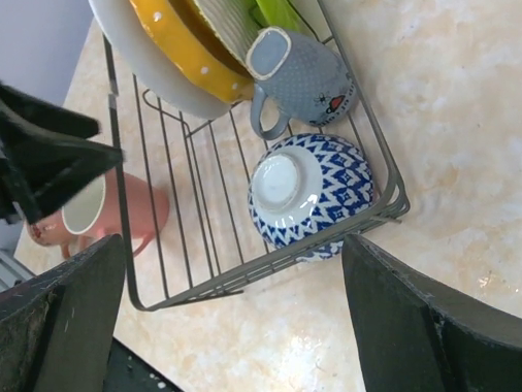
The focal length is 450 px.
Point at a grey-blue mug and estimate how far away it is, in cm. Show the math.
Pixel: (298, 71)
Edge pixels: (297, 33), (304, 122)
Size in pixels = sqrt((304 - 297)^2 + (122 - 33)^2) = 89 px
Physical size: about 7.7 cm
Depth = focal length * physical size / size in pixels = 450 * 7.7 / 89 = 38.9 cm
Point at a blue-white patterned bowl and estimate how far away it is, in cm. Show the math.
Pixel: (311, 188)
Edge pixels: (250, 208), (364, 157)
Size in pixels = sqrt((364 - 250)^2 + (208 - 157)^2) = 125 px
Physical size: about 10.4 cm
Depth = focal length * physical size / size in pixels = 450 * 10.4 / 125 = 37.4 cm
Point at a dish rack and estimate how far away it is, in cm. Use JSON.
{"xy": [210, 233], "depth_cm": 49.8}
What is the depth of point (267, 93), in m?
0.368
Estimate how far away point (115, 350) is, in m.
0.554
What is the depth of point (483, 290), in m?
0.322
